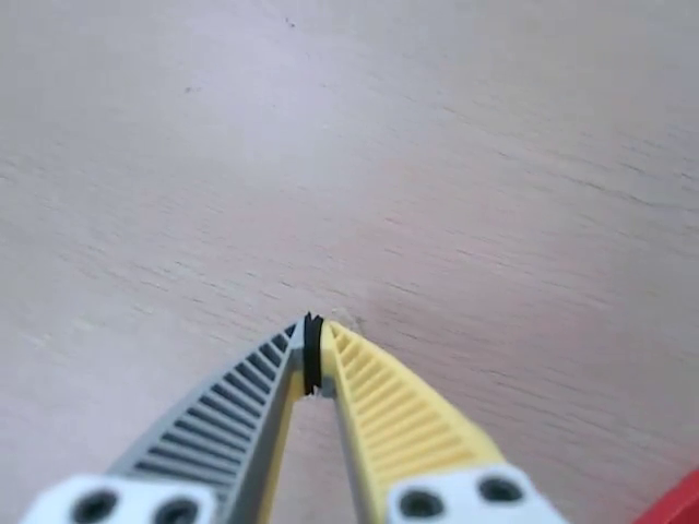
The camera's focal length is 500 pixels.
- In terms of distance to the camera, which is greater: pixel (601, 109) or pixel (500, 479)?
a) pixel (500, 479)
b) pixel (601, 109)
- b
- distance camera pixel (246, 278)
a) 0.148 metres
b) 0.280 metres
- a
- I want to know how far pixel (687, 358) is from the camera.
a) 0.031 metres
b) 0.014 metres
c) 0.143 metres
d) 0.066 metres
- c
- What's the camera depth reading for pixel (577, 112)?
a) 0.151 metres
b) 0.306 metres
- a
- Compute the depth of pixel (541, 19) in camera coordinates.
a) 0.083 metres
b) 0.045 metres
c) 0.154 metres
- c
